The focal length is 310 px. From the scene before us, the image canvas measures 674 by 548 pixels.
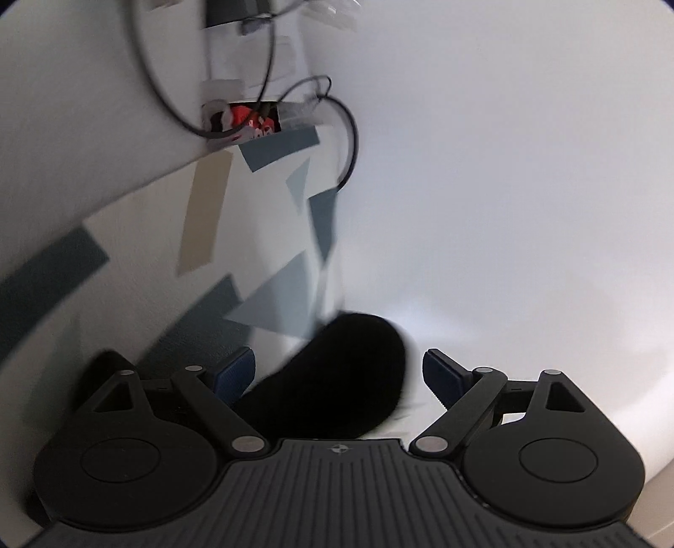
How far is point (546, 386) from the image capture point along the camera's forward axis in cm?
7.7

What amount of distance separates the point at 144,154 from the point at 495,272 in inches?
18.47

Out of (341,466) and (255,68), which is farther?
(255,68)

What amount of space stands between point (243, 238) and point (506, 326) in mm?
459

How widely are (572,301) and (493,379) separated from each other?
494 millimetres

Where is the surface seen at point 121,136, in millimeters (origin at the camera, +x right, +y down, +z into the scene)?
(-89, -57, 96)

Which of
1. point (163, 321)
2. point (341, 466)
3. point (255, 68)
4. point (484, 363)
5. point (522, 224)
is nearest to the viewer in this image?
point (341, 466)

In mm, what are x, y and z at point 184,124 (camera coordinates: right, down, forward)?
(-81, -81, 137)

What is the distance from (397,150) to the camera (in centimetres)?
38.5

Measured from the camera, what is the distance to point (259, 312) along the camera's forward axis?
27.2 centimetres

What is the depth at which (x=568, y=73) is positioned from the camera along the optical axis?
26.1 cm

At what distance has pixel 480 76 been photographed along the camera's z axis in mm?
304

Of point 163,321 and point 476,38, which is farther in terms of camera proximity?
point 476,38

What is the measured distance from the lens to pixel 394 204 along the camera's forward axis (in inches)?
16.82

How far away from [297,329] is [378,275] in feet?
0.625

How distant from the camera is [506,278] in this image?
44.5cm

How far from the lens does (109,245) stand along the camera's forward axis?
10.5 cm

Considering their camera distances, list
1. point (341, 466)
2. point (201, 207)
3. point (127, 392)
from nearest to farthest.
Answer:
1. point (341, 466)
2. point (127, 392)
3. point (201, 207)

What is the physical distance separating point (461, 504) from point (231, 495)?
0.041m

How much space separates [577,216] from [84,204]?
0.532 meters

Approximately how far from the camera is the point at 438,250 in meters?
0.448

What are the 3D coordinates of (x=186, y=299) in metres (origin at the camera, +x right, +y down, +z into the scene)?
(-0.093, 0.013, 0.176)

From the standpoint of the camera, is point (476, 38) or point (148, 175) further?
point (476, 38)
